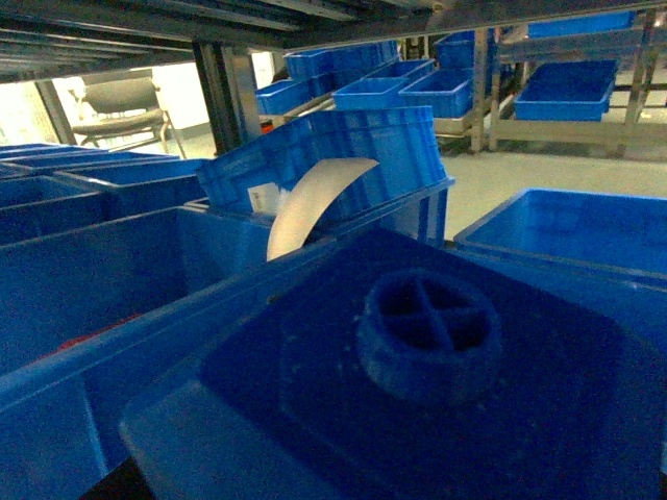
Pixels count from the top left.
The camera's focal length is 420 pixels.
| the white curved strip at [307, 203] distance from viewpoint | 559 millimetres. |
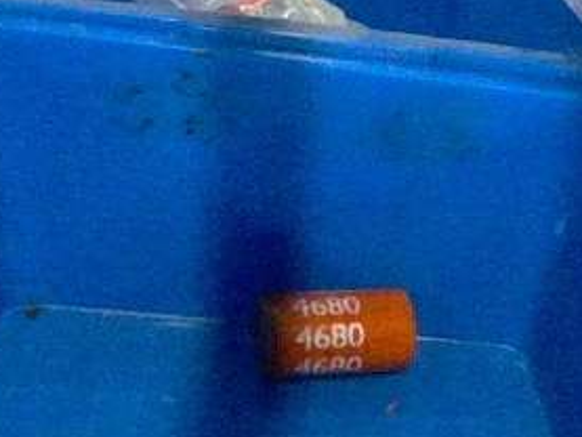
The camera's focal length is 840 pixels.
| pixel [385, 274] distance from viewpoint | 473 millimetres. |
